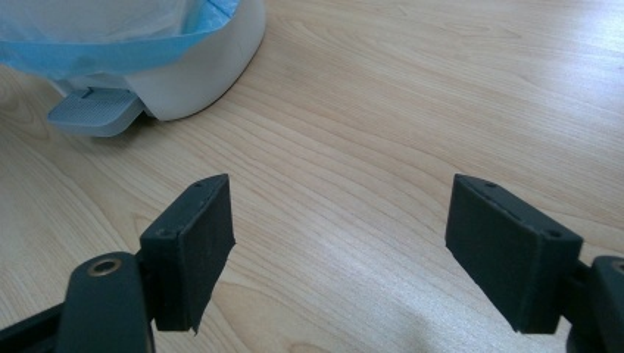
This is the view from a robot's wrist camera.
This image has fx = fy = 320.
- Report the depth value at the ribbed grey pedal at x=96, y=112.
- Close to 0.231 m.
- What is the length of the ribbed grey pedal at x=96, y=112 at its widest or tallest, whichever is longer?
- I'd say 0.069 m.
